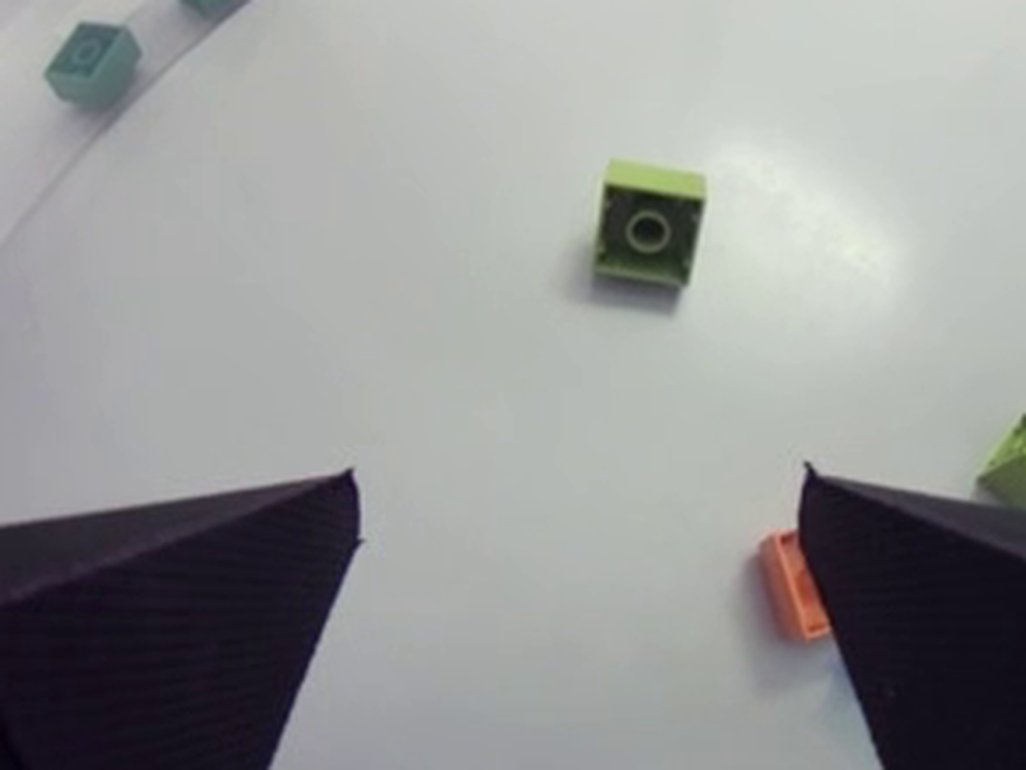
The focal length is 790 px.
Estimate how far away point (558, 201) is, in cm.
27.8
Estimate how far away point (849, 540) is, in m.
0.090
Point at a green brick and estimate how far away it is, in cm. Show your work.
Position in the image: (653, 194)
Edges: (598, 216), (699, 230)
Apparent span = sqrt((699 - 598)^2 + (230 - 216)^2) = 102 px
Actual span: about 3.2 cm
Distance from the camera = focal length * actual span / apparent span = 790 * 3.2 / 102 = 24.8 cm
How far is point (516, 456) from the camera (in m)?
0.237
